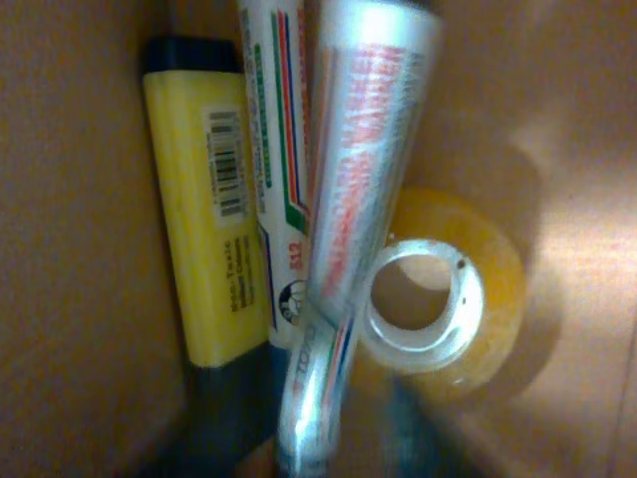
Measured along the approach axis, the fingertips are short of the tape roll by 2.3cm.
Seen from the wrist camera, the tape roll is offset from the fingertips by 3.6cm to the right.
